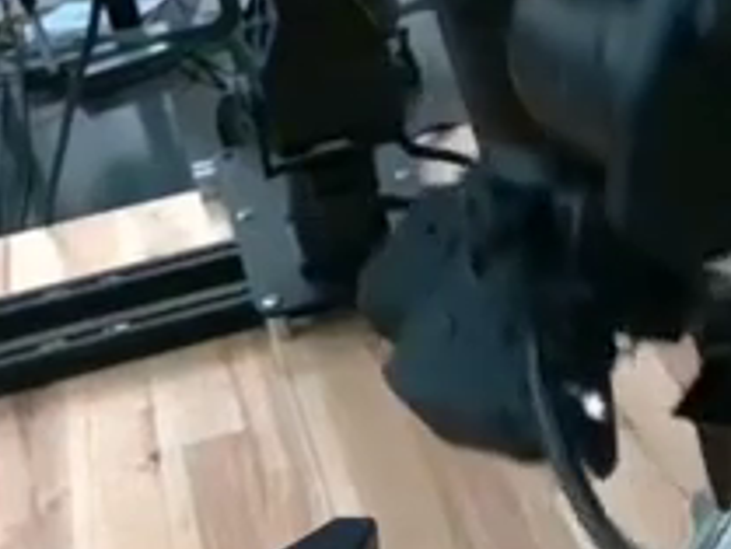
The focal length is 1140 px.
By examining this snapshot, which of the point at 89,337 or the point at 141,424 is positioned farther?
the point at 89,337

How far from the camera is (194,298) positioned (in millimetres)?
710

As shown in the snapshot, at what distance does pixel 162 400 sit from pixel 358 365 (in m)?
0.110

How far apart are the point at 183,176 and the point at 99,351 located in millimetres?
1883

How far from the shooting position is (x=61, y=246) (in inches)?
31.64

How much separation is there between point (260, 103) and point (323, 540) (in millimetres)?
538

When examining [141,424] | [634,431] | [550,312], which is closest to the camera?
[550,312]

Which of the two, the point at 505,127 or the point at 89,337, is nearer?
the point at 505,127

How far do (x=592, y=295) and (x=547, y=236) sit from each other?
0.074 ft

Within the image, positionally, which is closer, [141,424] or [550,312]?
[550,312]

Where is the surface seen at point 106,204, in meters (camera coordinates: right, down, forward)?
(-0.520, -0.136, 2.488)

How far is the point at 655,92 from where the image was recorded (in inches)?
8.79

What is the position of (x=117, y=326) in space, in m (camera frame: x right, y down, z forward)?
(-0.142, 0.033, 0.696)

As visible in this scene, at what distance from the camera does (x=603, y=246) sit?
309 mm

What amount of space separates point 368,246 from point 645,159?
1.496 ft

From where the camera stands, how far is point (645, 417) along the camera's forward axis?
568 millimetres

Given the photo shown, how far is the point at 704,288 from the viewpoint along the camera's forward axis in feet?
1.070

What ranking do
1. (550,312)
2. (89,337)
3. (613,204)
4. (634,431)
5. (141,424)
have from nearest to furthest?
1. (613,204)
2. (550,312)
3. (634,431)
4. (141,424)
5. (89,337)

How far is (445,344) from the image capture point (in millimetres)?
324

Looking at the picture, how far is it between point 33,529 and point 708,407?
378mm

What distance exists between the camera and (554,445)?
0.957 feet

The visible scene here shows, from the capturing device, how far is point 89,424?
25.49 inches

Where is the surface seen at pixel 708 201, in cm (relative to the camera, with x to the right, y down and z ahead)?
(7.3, -1.6, 23.8)
